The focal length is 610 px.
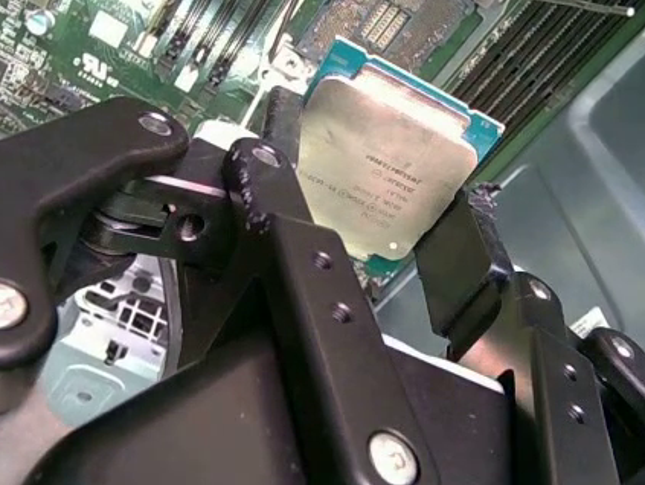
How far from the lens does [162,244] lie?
0.350ft

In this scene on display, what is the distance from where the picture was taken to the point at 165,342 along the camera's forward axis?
0.896 feet

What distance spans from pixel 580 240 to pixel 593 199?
0.060ft

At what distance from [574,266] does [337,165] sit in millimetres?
124

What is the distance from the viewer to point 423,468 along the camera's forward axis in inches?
2.52

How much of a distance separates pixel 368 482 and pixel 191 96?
0.780 ft

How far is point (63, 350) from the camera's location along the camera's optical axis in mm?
253

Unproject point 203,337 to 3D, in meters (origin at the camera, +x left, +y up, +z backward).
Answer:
(0.020, -0.016, -0.101)

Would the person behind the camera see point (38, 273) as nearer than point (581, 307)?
Yes

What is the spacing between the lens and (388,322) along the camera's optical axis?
0.323m

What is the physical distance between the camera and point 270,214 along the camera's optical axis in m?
0.093

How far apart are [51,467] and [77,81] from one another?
0.245m

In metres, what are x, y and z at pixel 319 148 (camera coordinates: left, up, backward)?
(0.001, 0.022, -0.143)

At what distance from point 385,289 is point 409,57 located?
0.441 ft

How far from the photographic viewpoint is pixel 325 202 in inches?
5.90

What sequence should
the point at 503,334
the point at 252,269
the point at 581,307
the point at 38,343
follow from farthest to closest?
the point at 581,307
the point at 503,334
the point at 252,269
the point at 38,343

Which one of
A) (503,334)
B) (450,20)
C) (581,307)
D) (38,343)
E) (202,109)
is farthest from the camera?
(202,109)

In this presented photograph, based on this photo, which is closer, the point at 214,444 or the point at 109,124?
the point at 214,444

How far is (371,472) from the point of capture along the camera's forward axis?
0.199 feet

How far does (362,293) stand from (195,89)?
0.208m

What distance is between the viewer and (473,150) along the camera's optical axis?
13.9cm

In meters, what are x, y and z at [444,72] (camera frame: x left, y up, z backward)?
(-0.053, 0.074, -0.258)

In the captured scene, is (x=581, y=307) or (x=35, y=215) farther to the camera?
(x=581, y=307)
